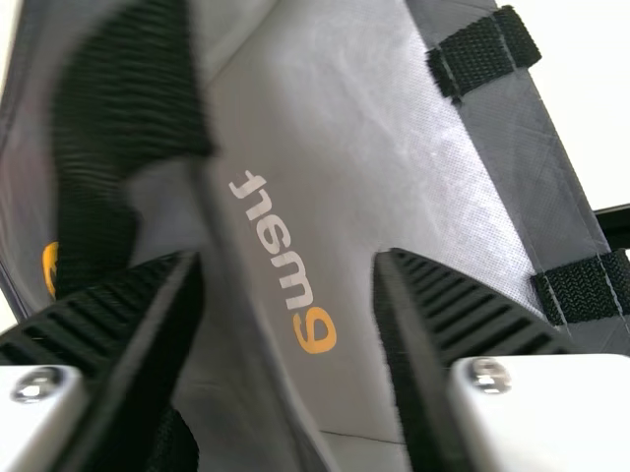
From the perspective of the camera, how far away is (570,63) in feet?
1.20

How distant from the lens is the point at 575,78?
1.198ft

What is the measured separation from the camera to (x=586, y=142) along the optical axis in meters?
0.37

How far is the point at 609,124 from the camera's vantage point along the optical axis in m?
0.35

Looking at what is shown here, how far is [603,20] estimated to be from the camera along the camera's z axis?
34.1cm

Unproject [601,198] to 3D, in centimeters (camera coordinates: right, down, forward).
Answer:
(27.7, -3.6, 37.0)

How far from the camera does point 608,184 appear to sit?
14.35 inches

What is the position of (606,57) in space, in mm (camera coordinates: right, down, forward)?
(262, -161, 345)

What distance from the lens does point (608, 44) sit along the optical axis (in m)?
0.34

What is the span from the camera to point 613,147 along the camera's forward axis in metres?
0.36

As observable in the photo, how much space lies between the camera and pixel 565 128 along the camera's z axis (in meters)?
0.38

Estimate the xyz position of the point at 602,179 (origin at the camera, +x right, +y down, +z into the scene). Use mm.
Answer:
(275, -54, 367)
